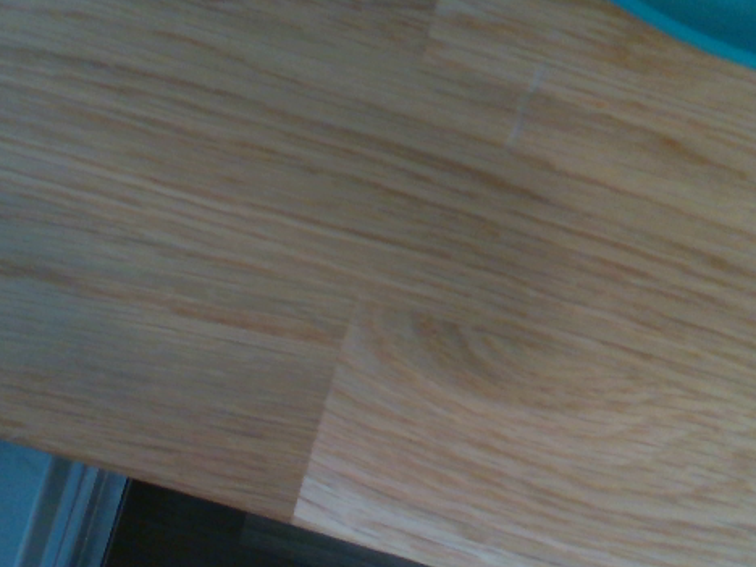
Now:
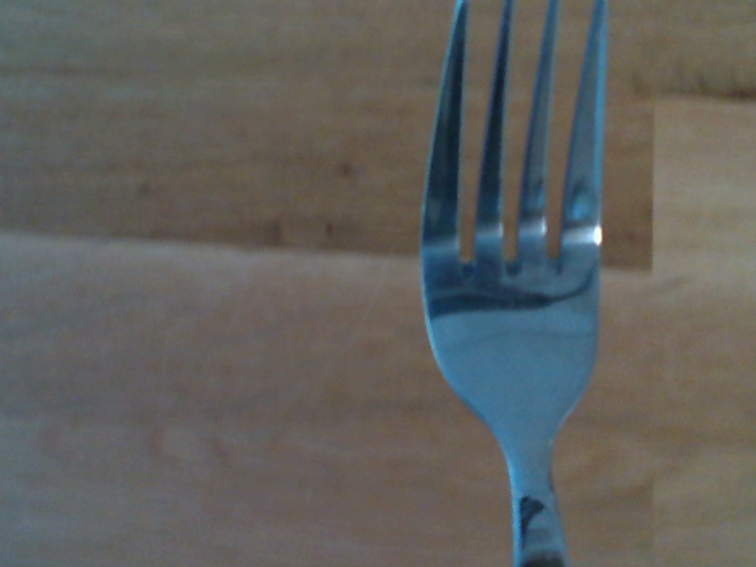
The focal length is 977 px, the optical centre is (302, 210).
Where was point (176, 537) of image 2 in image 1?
out of view
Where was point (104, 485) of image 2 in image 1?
out of view
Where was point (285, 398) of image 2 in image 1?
out of view
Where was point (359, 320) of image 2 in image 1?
out of view
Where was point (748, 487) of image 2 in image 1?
out of view
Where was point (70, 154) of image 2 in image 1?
out of view
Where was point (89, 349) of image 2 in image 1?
out of view
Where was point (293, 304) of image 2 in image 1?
out of view
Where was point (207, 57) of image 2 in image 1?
out of view
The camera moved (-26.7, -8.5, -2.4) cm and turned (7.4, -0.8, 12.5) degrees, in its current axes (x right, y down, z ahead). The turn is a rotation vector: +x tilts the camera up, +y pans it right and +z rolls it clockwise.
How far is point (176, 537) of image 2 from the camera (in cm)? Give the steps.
Match in image 1: out of view, so can't triangulate
Estimated depth ≈ 26.1 cm
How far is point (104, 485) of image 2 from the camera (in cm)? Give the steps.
Match in image 1: out of view, so can't triangulate
Estimated depth ≈ 26.4 cm
